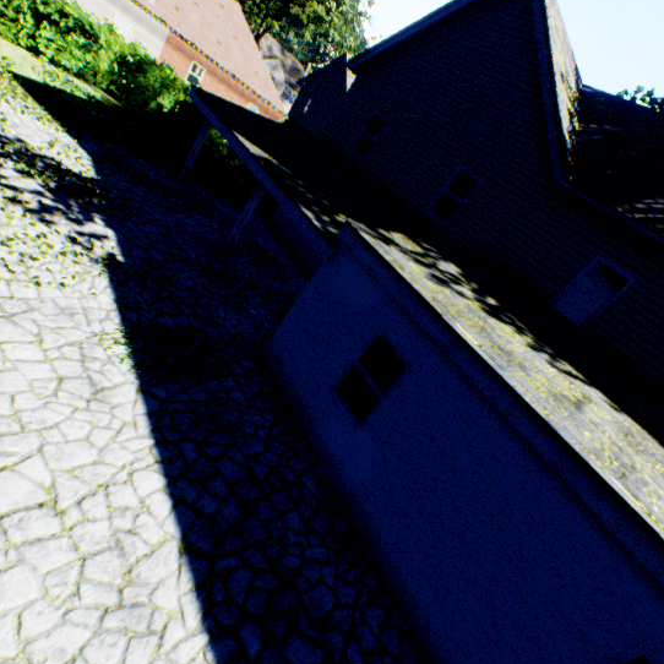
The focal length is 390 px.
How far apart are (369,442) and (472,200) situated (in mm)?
8423

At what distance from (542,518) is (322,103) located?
46.4 meters

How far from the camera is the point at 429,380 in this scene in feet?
19.2

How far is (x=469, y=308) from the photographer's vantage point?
662 centimetres

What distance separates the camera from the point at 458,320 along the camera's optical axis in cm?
590

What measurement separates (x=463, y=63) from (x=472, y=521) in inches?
533

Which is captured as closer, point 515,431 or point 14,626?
point 14,626

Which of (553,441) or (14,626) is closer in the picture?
(14,626)

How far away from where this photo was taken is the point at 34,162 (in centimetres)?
957

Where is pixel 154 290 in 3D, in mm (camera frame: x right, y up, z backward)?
(-3638, 818, -8386)

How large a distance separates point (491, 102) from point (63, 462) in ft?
43.9

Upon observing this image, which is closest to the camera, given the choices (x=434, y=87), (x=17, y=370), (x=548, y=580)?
(x=548, y=580)

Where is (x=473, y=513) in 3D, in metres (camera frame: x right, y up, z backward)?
(1.90, -2.44, -5.02)

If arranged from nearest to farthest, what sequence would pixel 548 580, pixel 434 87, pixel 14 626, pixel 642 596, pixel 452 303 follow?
1. pixel 14 626
2. pixel 642 596
3. pixel 548 580
4. pixel 452 303
5. pixel 434 87

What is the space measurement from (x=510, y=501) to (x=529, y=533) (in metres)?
0.40

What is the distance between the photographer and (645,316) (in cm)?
811

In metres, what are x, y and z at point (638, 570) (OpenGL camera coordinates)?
(3.19, -2.47, -3.76)

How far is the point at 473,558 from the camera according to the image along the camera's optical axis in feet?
16.1

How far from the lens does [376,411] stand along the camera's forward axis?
21.0 feet

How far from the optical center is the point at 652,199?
902 centimetres

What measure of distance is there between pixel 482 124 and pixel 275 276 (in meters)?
7.79

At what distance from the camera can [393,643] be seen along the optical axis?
4963mm

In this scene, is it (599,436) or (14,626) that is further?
(599,436)
